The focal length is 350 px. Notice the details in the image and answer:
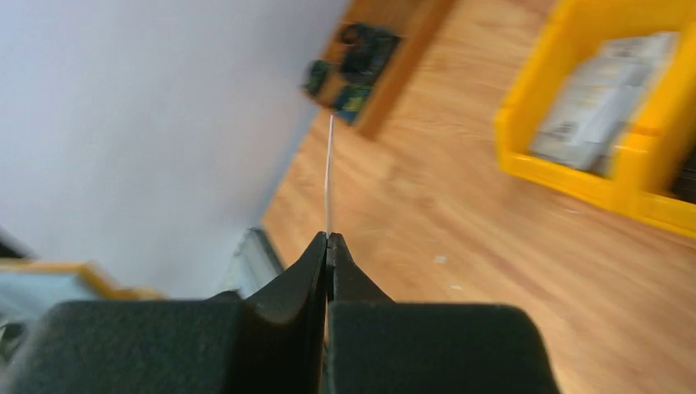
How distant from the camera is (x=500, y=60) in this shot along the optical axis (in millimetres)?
480

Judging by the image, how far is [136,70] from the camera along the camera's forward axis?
64.4 cm

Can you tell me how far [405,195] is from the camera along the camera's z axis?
0.536 meters

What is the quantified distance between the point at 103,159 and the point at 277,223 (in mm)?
369

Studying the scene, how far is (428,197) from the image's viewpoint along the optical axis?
504 mm

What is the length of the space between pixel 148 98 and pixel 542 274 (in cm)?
70.9

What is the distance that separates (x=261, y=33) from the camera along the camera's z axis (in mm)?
710

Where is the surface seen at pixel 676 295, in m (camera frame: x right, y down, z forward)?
(0.265, 0.080, 0.280)

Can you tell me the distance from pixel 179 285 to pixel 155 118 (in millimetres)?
419

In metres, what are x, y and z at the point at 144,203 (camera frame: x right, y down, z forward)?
(-0.428, 0.018, 0.752)

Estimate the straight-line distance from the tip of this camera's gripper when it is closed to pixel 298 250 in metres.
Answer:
0.580

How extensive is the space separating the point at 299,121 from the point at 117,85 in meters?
0.361

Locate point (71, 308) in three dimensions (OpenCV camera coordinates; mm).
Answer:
(-26, 11, 33)

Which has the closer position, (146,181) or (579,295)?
(579,295)

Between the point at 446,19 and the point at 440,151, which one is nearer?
the point at 440,151

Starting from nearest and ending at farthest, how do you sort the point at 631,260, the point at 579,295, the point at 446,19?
the point at 631,260
the point at 579,295
the point at 446,19

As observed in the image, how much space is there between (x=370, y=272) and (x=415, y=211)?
11.8cm

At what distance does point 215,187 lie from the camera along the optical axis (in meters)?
0.809

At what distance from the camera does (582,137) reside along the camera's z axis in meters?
0.338

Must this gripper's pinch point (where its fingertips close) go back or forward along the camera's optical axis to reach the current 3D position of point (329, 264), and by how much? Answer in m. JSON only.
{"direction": "back", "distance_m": 0.044}

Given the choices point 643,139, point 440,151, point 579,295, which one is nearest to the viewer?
point 643,139

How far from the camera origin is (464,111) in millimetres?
499

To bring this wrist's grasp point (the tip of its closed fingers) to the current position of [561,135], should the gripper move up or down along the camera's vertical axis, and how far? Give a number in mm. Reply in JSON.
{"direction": "up", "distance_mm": 80}

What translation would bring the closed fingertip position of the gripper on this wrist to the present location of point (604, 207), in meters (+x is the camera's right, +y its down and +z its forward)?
(0.235, -0.009, 0.159)

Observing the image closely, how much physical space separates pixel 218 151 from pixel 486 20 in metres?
0.575

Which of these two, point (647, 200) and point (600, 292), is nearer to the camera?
point (647, 200)

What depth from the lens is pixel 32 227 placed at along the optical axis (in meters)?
0.679
